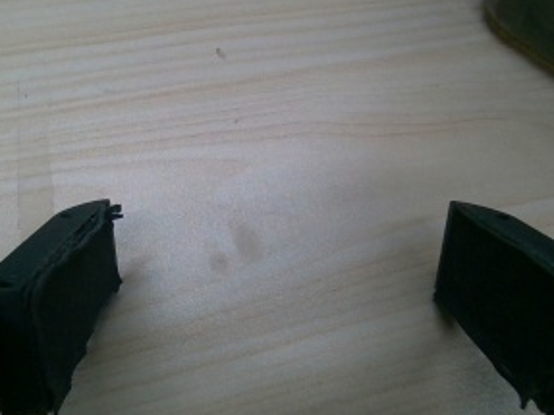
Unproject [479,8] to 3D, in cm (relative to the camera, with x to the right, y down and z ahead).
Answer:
(7.4, -7.3, 15.9)

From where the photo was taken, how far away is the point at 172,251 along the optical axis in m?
0.105

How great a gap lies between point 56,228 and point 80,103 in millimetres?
65

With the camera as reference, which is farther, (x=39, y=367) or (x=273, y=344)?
(x=273, y=344)

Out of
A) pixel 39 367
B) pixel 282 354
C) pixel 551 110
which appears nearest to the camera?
pixel 39 367

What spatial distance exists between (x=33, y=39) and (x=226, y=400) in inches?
5.20

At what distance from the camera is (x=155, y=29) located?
142 millimetres

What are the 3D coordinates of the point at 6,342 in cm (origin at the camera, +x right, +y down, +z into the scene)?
(-4.0, 2.0, 5.8)

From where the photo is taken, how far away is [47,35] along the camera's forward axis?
138 mm

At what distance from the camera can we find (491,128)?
131 mm

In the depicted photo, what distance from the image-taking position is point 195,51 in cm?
13.9

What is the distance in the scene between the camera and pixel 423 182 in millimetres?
120

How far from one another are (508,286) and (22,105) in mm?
136

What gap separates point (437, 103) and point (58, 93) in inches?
4.67

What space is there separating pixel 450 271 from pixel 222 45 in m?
0.101

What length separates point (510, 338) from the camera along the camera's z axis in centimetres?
7.4

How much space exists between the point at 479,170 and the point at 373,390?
0.227ft

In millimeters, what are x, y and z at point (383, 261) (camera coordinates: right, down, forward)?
(26, 14, 108)

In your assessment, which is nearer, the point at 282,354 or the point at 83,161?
the point at 282,354

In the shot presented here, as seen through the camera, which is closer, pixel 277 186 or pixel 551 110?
pixel 277 186

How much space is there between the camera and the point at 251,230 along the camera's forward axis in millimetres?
109

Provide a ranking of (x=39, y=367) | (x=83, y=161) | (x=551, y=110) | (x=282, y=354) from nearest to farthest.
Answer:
(x=39, y=367) → (x=282, y=354) → (x=83, y=161) → (x=551, y=110)

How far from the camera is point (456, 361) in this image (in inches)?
3.83
